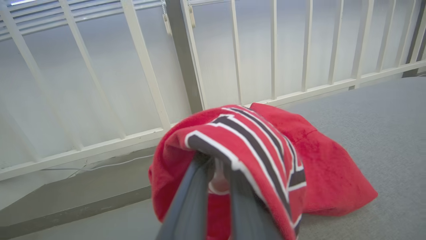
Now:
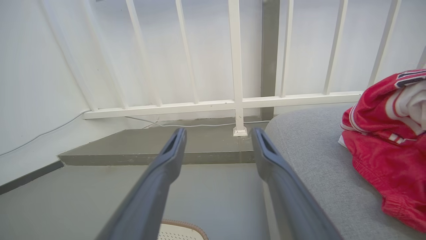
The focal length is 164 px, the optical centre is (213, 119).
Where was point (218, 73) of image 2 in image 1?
[145, 103]
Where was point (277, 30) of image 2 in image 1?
[190, 58]
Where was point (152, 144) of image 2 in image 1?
[79, 194]
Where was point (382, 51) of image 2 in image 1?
[272, 68]
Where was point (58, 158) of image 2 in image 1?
out of view
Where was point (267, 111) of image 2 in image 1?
hidden
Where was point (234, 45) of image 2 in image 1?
[149, 77]
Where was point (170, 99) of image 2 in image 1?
[97, 138]
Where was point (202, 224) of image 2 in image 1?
out of view
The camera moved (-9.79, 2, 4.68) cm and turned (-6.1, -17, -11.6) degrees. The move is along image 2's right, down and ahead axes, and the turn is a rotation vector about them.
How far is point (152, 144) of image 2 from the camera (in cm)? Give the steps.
In image 1: (79, 194)
Lens distortion: too large to triangulate
Depth ≈ 86.5 cm
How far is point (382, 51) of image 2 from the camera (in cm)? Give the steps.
In image 1: (272, 68)
Lens distortion: too large to triangulate
Depth ≈ 60.0 cm
